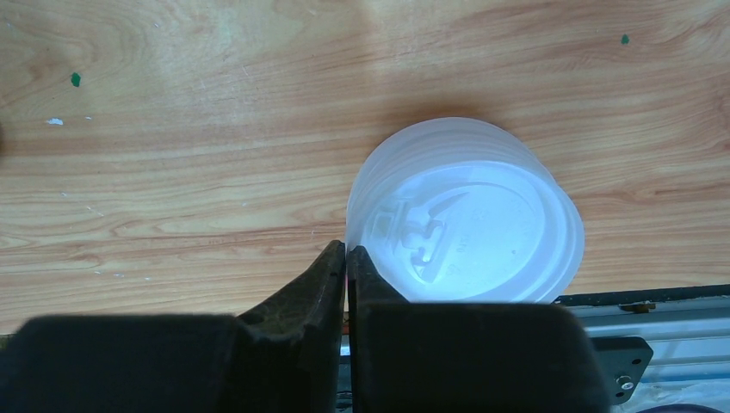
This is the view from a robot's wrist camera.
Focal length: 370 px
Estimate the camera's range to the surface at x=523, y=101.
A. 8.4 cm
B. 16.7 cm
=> B
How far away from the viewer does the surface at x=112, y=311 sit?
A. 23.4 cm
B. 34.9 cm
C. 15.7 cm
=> A
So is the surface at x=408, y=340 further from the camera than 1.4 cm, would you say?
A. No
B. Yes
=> B
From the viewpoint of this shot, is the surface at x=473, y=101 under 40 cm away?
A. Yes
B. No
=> A
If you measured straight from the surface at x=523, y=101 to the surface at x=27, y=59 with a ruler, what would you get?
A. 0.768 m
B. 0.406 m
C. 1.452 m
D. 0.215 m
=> D
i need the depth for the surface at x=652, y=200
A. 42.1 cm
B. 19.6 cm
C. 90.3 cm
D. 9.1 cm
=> B
